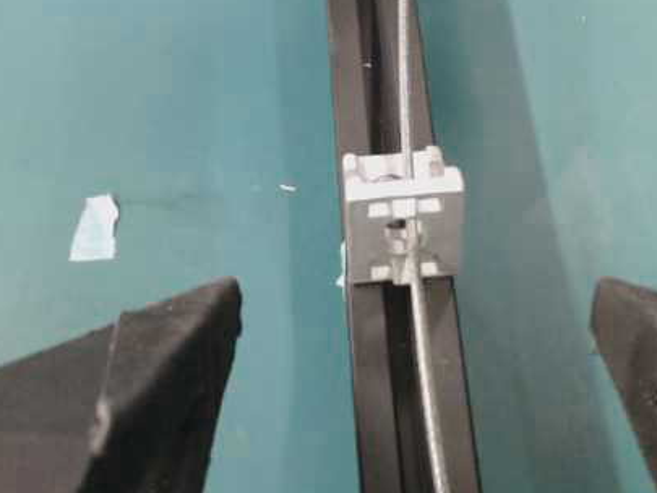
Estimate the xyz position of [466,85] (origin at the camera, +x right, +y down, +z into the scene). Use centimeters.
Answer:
(3.5, -4.1, 26.7)

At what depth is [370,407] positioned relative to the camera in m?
0.179

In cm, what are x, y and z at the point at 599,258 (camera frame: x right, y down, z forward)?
(6.1, 0.3, 23.6)

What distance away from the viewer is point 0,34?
29.0 centimetres

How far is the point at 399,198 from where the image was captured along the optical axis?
171mm

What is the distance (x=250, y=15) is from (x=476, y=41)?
61mm

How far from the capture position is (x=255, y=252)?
0.244m

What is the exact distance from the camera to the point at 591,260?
0.236m

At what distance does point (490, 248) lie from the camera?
23.9 centimetres

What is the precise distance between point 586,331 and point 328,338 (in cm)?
5.5

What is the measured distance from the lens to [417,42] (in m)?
0.227

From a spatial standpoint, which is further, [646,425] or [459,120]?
[459,120]

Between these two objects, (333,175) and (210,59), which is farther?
(210,59)

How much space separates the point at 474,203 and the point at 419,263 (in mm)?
62

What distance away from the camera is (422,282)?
19.1cm

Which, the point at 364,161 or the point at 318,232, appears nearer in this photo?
the point at 364,161

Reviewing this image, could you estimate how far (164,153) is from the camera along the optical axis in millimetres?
262

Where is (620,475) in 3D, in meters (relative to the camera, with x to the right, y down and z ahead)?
(0.058, 0.045, 0.208)

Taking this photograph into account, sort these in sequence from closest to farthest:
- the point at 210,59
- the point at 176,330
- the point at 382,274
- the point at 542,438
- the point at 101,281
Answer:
the point at 176,330 < the point at 382,274 < the point at 542,438 < the point at 101,281 < the point at 210,59

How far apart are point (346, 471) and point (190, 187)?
0.082 meters

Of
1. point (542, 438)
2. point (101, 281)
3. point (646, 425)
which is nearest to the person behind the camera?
point (646, 425)

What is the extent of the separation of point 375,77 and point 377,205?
60mm

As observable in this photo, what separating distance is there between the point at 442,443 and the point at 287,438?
5.1 centimetres
